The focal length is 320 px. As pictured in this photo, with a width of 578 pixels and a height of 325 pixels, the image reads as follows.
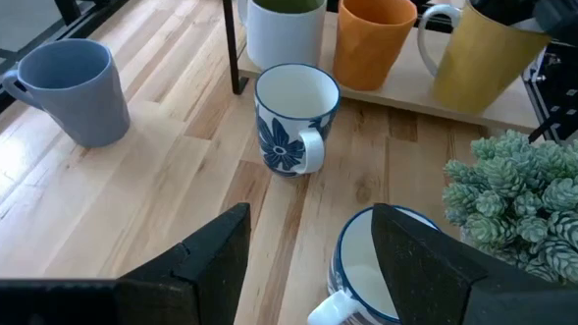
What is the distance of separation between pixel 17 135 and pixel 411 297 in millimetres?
485

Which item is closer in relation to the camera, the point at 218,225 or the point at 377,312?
the point at 218,225

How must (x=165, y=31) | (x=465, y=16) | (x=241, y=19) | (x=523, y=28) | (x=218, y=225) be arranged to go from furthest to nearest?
(x=165, y=31) > (x=241, y=19) > (x=465, y=16) > (x=523, y=28) > (x=218, y=225)

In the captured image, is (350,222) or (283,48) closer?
(350,222)

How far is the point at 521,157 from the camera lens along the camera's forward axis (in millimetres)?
256

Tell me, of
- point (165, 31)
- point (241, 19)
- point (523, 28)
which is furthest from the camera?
point (165, 31)

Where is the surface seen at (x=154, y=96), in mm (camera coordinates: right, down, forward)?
(-192, -94, 449)

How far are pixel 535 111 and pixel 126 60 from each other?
23.61 inches

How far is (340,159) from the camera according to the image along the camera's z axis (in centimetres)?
40.5

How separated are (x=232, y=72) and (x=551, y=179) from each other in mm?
366

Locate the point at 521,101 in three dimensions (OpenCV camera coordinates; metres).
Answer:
(0.319, -0.083, 0.434)

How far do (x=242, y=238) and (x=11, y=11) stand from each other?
287.8 cm

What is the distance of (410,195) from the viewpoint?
1.249 feet

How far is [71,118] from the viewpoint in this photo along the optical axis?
1.111 ft

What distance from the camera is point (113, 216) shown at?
13.16 inches

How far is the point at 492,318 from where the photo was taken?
0.178 ft

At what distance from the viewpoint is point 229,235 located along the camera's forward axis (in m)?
0.079

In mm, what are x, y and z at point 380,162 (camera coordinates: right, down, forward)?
(117, 0, 408)

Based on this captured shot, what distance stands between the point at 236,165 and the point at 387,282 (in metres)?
0.309

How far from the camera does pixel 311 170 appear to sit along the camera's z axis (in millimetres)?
310

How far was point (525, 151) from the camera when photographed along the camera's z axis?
261mm

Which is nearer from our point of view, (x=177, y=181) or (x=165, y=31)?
(x=177, y=181)

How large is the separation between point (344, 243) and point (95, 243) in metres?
0.250
